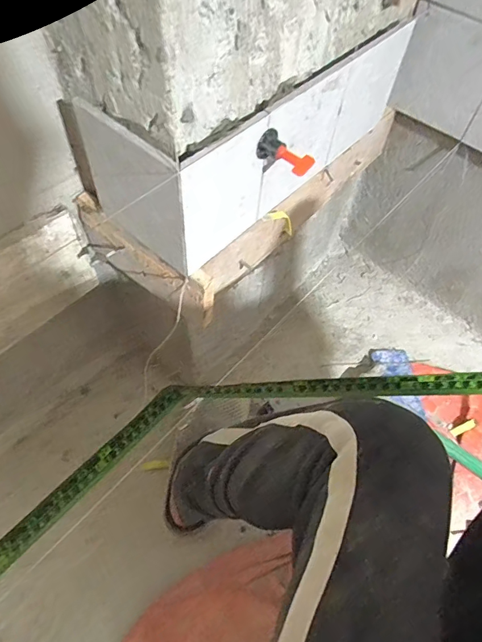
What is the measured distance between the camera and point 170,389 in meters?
0.42

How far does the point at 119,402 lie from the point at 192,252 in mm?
458

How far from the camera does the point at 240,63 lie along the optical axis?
400mm

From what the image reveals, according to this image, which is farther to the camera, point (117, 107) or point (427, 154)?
point (427, 154)

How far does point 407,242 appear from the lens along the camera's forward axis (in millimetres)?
917

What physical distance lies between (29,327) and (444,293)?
0.80 metres

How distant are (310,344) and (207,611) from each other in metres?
0.50

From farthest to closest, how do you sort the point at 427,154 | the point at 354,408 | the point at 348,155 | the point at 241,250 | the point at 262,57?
the point at 427,154 → the point at 348,155 → the point at 241,250 → the point at 262,57 → the point at 354,408

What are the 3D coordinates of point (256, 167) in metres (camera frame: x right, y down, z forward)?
(0.017, -0.171, 0.489)

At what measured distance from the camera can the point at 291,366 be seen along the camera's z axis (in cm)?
91.6

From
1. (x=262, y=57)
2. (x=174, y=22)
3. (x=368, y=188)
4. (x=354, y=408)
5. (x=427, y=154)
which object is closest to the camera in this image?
(x=174, y=22)

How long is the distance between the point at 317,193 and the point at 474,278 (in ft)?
1.34

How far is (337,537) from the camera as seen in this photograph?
33.1 centimetres

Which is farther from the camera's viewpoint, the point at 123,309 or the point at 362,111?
the point at 123,309

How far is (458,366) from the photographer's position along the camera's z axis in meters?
0.91

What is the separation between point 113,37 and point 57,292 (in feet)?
1.20

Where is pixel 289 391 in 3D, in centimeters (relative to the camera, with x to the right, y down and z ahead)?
(4.3, 6.3, 39.3)

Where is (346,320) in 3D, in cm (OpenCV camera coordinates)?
(22.8, -0.1, 95.1)

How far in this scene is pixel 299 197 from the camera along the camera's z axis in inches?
24.65

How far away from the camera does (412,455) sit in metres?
0.37

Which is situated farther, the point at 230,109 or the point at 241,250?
the point at 241,250

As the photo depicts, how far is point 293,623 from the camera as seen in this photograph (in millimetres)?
323

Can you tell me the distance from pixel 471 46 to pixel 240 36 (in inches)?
15.84
